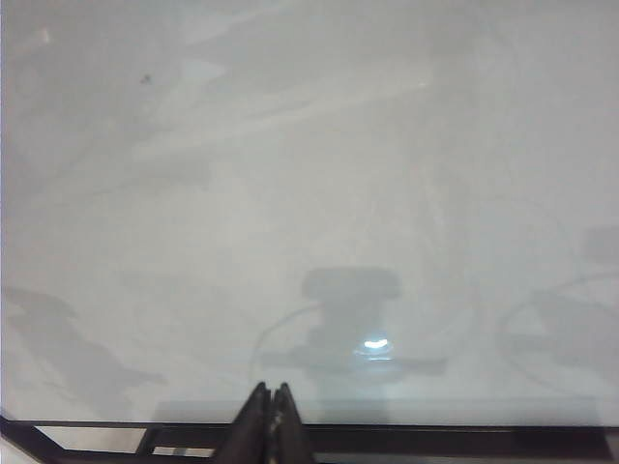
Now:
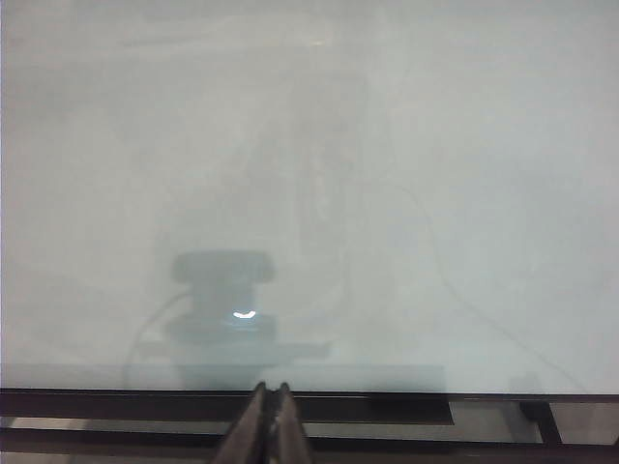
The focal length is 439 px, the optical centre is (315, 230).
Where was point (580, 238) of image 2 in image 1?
out of view
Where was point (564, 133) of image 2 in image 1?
out of view
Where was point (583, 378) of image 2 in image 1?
out of view
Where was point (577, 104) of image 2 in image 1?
out of view
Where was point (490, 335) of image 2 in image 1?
out of view
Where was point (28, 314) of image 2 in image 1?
[204, 366]
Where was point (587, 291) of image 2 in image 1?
out of view
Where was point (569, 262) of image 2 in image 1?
out of view
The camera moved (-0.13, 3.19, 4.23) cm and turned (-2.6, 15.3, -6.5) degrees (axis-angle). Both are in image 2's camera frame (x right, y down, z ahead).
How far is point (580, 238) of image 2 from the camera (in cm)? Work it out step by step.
In image 1: out of view, so can't triangulate
Depth: about 34.9 cm
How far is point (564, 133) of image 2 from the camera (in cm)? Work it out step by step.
In image 1: out of view, so can't triangulate
Depth: about 30.5 cm
